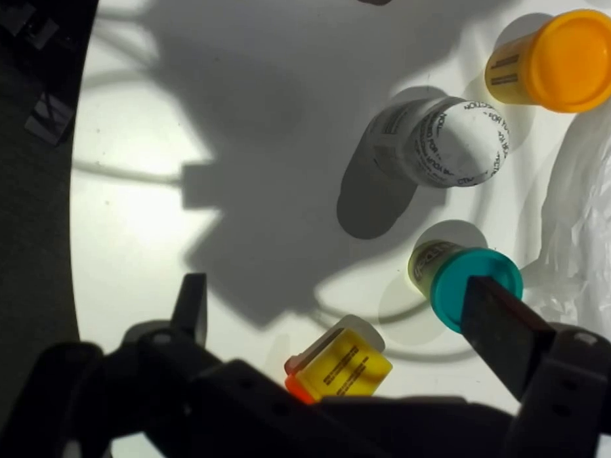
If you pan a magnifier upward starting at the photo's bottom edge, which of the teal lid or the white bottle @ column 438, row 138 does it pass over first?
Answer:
the teal lid
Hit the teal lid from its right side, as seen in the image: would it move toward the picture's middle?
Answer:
yes
